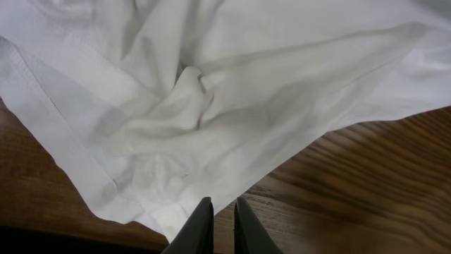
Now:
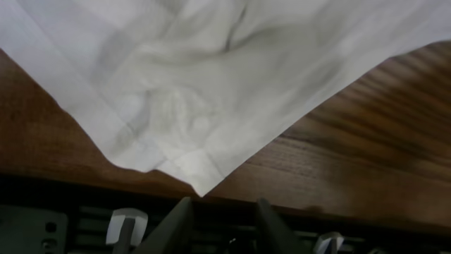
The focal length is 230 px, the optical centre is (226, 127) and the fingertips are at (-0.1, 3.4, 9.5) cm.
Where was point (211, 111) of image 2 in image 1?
[184, 173]
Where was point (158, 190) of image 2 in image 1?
[134, 241]
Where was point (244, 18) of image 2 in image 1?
[212, 104]
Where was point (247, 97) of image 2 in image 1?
[215, 162]
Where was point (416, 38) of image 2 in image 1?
[345, 118]
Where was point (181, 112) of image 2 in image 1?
[160, 172]
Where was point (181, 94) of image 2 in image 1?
[161, 158]
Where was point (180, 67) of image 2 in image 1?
[161, 139]
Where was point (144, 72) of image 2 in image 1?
[131, 140]
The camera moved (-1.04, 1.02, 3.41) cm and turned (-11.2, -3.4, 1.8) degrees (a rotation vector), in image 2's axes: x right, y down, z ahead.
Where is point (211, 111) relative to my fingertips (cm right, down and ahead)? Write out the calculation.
Match in image 1: (184, 173)
Lens distortion: small
With the camera's turn undone = (184, 173) rotated by (11.2, 3.4, -1.8) degrees = (199, 128)
Parallax in y = 128 − 111 = 17 px
Pixels from centre = 128 − 127 = 1 px
Depth = (focal length × move down − pixels from centre × move ahead) / parallax = (230 × 1.02 − 1 × 3.41) / 17 = (234.6 − 3.41) / 17 = 231.19 / 17 = 13.6 cm
Right of the camera = (x − centre x) × depth / focal length = (211 − 226) × 13.6 / 230 = -0.9 cm
Down from the camera = (y − centre y) × depth / focal length = (111 − 127) × 13.6 / 230 = -0.9 cm
From the fingertips = (right, down, depth) − fingertips = (-0.9, -0.9, 13.6) − (-0.1, 3.4, 9.5) = (-0.8, -4.3, 4.1) cm
Would the fingertips close on that exact spot? no
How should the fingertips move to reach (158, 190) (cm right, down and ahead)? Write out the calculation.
Match in image 1: (134, 241)
Lens distortion: small
With the camera's turn undone = (134, 241) rotated by (11.2, 3.4, -1.8) degrees = (158, 190)
Parallax in x = 158 − 158 = 0 px, too small to triangulate
Depth by eye ≈ 18.9 cm
Right of the camera = (x − centre x) × depth / focal length = (158 − 226) × 18.9 / 230 = -5.6 cm
Down from the camera = (y − centre y) × depth / focal length = (190 − 127) × 18.9 / 230 = 5.2 cm
From the fingertips = (right, down, depth) − fingertips = (-5.6, 5.2, 18.9) − (-0.1, 3.4, 9.5) = (-5.5, 1.8, 9.4) cm
Would the fingertips close on that exact spot? no
